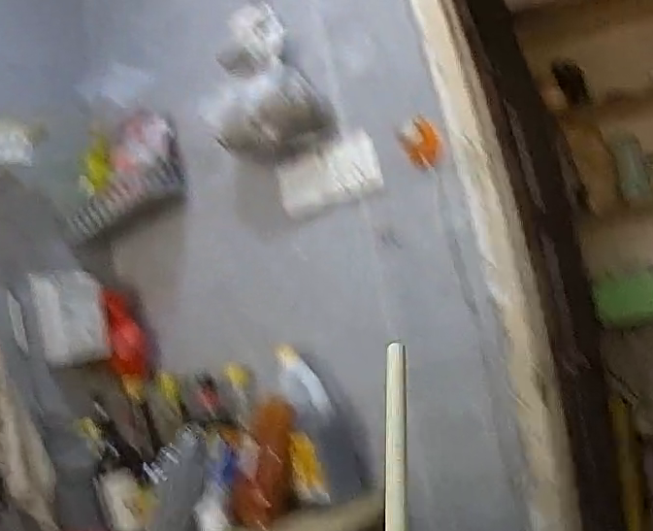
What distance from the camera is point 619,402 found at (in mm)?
1696

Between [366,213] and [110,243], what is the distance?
60.4 centimetres

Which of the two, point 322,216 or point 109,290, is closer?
point 322,216

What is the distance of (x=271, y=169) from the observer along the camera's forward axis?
3.295ft

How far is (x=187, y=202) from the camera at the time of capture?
110.7cm

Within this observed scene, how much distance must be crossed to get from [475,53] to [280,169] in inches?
14.52

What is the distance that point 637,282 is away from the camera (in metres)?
1.732

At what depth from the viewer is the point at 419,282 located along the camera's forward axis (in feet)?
2.835

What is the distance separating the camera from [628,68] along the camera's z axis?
191.3 centimetres

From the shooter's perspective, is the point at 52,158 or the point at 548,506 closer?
the point at 548,506

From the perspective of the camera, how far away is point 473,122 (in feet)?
2.754

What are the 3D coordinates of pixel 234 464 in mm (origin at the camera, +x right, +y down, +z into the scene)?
(-143, 295, 861)

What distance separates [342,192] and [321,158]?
70 millimetres

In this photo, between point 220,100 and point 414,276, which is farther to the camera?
point 220,100

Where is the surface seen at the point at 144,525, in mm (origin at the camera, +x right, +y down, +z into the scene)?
(-313, 411, 888)

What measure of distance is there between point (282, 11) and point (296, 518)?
2.811 feet

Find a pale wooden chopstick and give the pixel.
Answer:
(395, 448)

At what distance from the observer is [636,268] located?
1.875 meters
